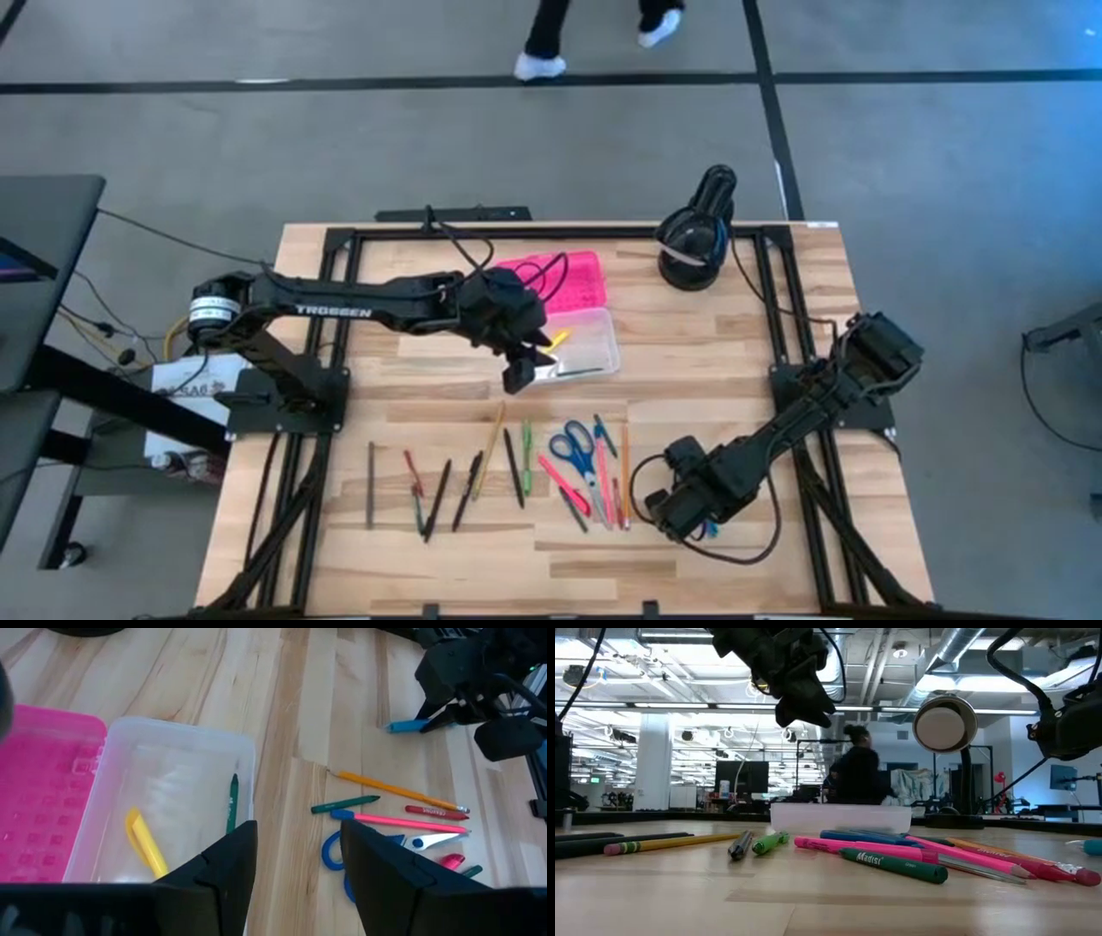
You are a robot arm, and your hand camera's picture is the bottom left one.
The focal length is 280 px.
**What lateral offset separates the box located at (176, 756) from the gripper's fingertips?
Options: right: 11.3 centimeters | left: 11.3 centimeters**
left: 11.3 centimeters

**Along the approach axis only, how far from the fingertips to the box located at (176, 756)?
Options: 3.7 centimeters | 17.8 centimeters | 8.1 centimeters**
17.8 centimeters

